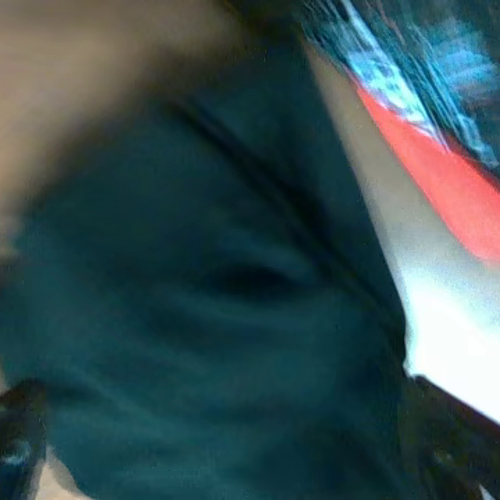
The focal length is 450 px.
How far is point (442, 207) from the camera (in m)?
0.219
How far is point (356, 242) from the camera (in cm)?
23.0
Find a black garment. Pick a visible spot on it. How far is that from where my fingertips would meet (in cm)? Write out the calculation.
Where the fingertips would meet: pixel (218, 413), depth ~ 9.5 cm
Black garment: pixel (193, 307), depth ~ 23.6 cm
Forward = object depth - fingertip depth = 23.6 - 9.5 = 14.1 cm
Right of the fingertips ~ -1.3 cm
Down from the fingertips ~ -0.4 cm
Straight-line distance = sqrt(forward**2 + right**2 + down**2) = sqrt(14.1**2 + (-1.3)**2 + (-0.4)**2) = 14.2 cm
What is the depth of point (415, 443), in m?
0.085
